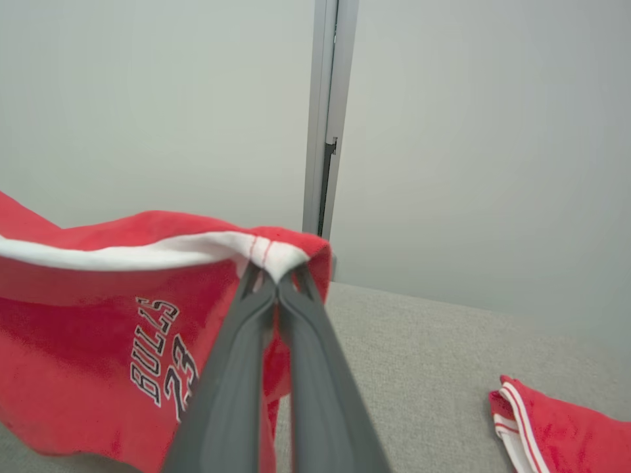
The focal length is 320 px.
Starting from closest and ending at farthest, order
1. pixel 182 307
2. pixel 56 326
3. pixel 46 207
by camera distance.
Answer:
pixel 182 307
pixel 56 326
pixel 46 207

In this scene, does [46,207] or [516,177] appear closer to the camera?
[516,177]

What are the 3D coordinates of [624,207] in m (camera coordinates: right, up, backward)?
(0.519, 0.048, -0.576)

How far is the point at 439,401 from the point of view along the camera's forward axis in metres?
0.31

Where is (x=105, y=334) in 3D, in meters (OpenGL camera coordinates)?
(-0.111, -0.052, -0.159)

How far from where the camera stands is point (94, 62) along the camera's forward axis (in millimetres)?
632

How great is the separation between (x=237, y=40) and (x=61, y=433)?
61.7 centimetres

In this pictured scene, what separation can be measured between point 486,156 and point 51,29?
36.16 inches

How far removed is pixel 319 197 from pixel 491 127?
12.85 inches

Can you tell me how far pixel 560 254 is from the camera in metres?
0.64

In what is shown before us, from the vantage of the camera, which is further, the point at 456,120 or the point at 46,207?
the point at 46,207

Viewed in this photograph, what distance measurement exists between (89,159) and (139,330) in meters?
0.82

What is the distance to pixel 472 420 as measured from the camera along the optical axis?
29.9cm

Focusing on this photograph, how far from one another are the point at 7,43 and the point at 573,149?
1.18 m

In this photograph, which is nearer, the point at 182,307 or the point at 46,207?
the point at 182,307

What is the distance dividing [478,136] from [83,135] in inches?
34.13

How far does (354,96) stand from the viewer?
0.58 m

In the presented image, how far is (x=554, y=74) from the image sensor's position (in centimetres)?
50.4

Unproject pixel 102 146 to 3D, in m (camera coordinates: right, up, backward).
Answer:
(-0.524, 0.224, -0.732)

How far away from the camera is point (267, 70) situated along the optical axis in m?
0.58

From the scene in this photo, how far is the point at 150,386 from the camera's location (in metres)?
0.15

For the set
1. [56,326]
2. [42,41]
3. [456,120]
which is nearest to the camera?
[56,326]

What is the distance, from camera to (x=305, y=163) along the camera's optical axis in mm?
654
